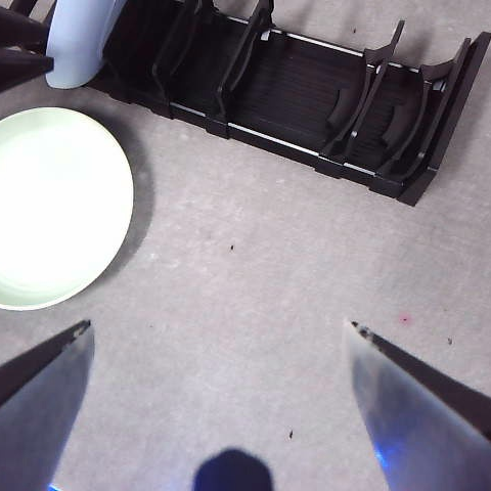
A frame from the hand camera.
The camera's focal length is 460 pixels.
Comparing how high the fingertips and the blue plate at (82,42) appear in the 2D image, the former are lower.
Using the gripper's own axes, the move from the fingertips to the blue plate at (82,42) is 0.11 metres to the left, 0.09 metres up and 0.26 metres forward.
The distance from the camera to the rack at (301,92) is 0.43 metres.
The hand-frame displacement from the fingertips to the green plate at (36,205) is 0.19 metres to the left, 0.06 metres down and 0.33 metres forward.
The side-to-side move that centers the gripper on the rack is 0.07 metres to the right.
